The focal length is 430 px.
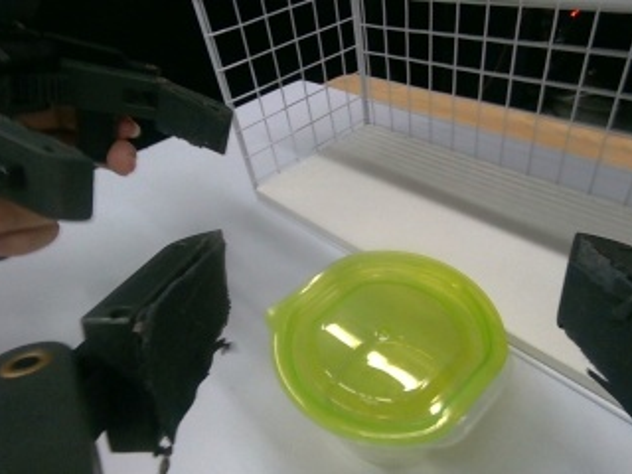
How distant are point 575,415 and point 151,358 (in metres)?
0.227

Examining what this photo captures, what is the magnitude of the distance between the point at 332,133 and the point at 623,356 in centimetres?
44.5

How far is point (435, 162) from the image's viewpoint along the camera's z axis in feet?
1.262

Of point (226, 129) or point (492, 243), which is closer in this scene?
point (226, 129)

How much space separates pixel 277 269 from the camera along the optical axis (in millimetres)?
335

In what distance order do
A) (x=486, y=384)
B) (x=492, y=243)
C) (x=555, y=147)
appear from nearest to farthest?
(x=486, y=384)
(x=492, y=243)
(x=555, y=147)

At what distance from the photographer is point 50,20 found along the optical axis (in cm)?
57.0

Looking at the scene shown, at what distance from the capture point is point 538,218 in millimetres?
307

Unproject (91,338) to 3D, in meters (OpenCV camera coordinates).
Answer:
(-0.032, 0.015, 0.064)

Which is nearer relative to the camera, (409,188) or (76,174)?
(76,174)

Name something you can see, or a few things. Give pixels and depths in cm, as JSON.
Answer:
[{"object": "container", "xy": [388, 350], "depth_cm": 19.7}]

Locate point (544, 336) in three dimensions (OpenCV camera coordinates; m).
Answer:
(0.129, 0.057, 0.233)

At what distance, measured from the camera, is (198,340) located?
0.081 metres

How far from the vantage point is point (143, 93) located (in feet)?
0.716

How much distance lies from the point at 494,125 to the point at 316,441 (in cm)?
36.3

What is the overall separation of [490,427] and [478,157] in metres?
0.245

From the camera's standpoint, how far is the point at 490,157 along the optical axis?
37.6 centimetres

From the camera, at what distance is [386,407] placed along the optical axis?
0.172 m
